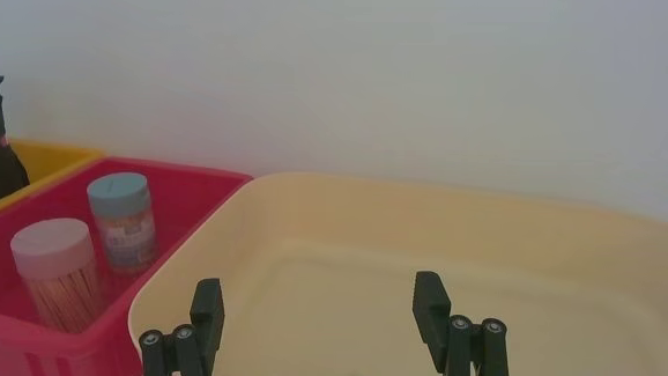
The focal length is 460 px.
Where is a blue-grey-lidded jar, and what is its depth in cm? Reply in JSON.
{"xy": [119, 198], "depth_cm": 36.7}
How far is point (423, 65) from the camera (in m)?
0.389
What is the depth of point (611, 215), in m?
0.354
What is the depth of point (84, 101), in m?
0.511
